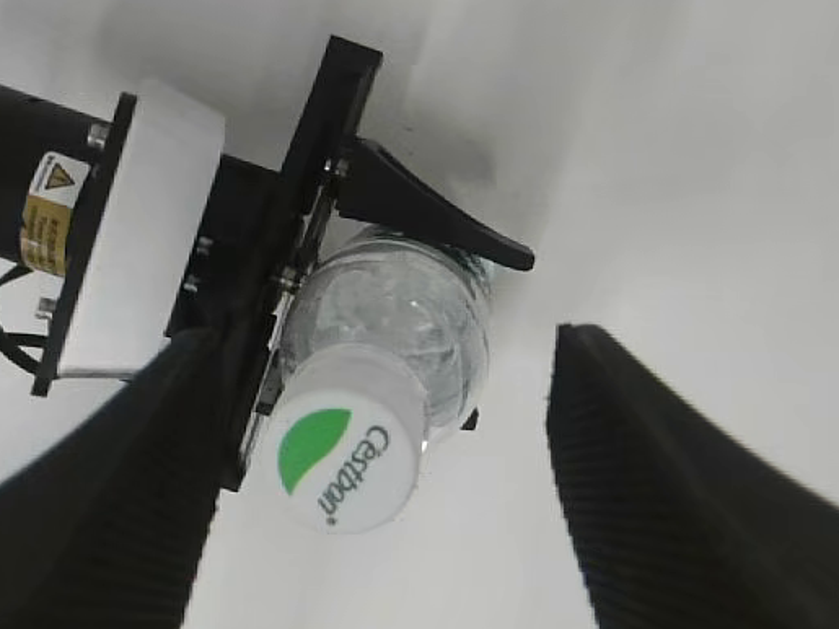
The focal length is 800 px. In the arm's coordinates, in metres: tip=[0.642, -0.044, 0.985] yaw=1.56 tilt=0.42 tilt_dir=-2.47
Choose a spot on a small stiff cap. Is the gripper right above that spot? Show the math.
Small stiff cap: pixel (339, 466)
Spot straight below the gripper: (499, 251)
Gap right in the image ≈ -0.015 m
Gap up in the image ≈ -0.022 m
Image right, in the arm's axes = (cos(yaw), sin(yaw)) = (cos(1.56), sin(1.56)) = (0.011, 1.000)
Image up, in the arm's axes = (-sin(yaw), cos(yaw)) = (-1.000, 0.011)
Move = gap right × image right + gap up × image up = -0.015 × (0.011, 1.000) + (-0.022) × (-1.000, 0.011) = (0.022, -0.015) m
Goal = tip + move = (0.642, -0.044) + (0.022, -0.015) = (0.664, -0.059) m
Distance to move = √(0.022² + (-0.015)²) = 0.027 m
Lined up (within 0.02 m)? 0.027 ≥ 0.02, so no
